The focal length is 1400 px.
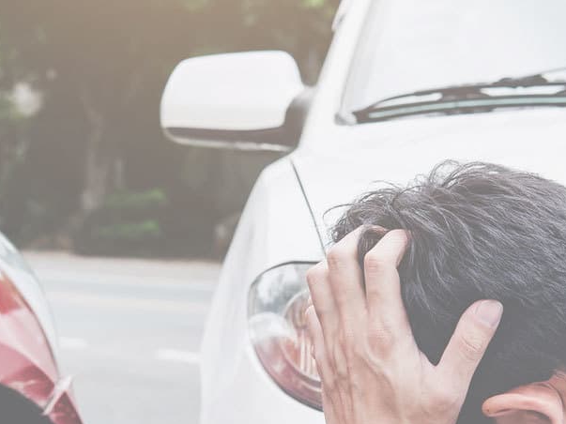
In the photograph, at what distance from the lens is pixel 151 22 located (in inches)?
842

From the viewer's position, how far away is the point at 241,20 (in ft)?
67.9

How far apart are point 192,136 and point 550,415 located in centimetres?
194

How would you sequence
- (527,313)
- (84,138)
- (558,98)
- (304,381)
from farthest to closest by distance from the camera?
(84,138), (558,98), (304,381), (527,313)

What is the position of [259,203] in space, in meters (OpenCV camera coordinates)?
(-0.04, -0.02, 2.51)

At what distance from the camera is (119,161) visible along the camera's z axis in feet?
76.1

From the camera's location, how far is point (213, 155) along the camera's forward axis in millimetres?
25674

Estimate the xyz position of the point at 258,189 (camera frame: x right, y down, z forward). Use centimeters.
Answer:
(-5, -4, 267)

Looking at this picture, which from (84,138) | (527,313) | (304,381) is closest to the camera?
(527,313)

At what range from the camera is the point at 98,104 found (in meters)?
22.6

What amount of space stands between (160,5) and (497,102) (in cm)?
1838

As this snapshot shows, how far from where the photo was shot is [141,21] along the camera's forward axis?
21363 mm

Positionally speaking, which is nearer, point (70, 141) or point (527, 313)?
point (527, 313)

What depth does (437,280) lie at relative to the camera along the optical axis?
1.32m

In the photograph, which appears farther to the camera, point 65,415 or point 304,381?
point 65,415

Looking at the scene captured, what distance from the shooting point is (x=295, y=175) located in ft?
7.93

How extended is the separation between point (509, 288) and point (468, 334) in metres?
0.06

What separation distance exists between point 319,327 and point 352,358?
7 cm

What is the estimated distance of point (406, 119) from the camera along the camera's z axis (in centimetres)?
256

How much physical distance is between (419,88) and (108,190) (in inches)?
818

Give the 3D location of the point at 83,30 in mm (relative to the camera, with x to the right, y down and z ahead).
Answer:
(-3153, -2866, 21872)

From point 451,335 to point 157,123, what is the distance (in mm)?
22704

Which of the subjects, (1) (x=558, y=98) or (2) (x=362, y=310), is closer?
(2) (x=362, y=310)
